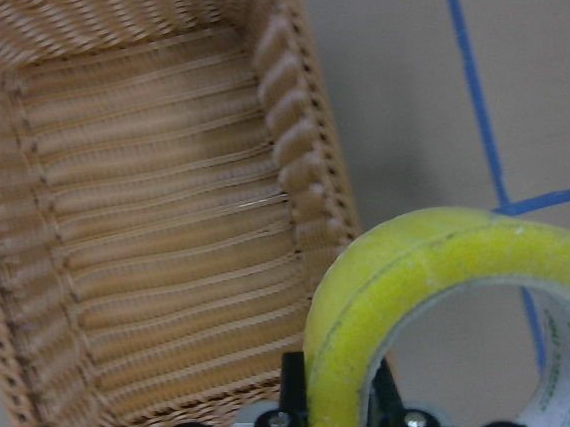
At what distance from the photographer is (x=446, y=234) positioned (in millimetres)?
122

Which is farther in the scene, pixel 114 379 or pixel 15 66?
pixel 114 379

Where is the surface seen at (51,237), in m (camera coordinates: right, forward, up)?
(-0.163, 0.335, -0.017)

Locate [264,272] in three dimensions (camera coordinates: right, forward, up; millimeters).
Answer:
(-15, 345, -43)

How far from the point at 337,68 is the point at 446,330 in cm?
21.7

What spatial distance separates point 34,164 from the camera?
33.6 centimetres

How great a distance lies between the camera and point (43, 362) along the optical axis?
29.7 cm

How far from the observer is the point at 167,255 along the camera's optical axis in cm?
34.4

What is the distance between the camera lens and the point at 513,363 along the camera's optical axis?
36.6cm

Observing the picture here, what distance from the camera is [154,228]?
1.123 ft

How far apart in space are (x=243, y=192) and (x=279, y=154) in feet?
0.129

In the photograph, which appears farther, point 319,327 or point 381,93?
point 381,93

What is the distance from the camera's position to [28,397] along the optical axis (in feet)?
0.906

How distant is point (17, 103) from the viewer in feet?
1.092

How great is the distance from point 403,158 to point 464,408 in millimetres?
205

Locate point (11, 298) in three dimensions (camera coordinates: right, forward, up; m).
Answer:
(-0.164, 0.288, -0.051)

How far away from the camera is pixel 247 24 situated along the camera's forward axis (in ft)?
1.048

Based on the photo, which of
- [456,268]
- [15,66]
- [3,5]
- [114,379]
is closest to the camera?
[456,268]

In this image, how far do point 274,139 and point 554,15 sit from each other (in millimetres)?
226

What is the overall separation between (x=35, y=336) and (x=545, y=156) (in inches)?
14.74

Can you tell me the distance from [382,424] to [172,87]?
0.921 ft

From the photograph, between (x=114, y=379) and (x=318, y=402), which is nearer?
(x=318, y=402)

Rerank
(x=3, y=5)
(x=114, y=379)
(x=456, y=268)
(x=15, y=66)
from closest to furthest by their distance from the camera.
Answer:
(x=456, y=268)
(x=3, y=5)
(x=15, y=66)
(x=114, y=379)
